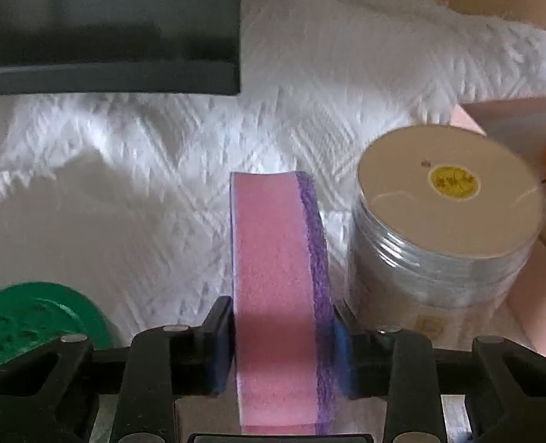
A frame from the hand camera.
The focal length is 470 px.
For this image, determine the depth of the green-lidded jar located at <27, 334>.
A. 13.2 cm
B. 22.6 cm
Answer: A
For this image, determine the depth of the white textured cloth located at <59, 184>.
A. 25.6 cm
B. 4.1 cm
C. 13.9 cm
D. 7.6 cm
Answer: A
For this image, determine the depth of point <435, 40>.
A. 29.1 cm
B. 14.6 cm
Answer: A
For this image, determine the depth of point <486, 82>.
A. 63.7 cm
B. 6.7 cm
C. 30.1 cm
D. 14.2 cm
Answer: C
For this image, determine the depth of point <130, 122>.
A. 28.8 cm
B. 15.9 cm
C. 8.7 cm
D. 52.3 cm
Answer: A
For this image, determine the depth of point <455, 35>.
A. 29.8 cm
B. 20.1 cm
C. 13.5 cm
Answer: A
